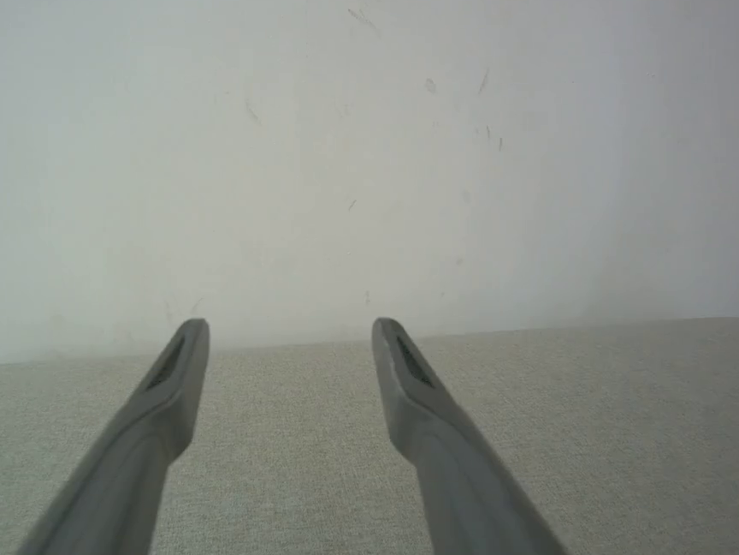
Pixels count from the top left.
does point column 440, row 201 sit further than 90 centimetres away from the lens
Answer:
No.
Please compute the straight-line distance between point column 341, row 76 and point column 652, row 444. Use cm.
Answer:
42.8 centimetres.
How far is point column 541, row 390 from me, looking through this camera (cm)?
Answer:
37.7 centimetres.
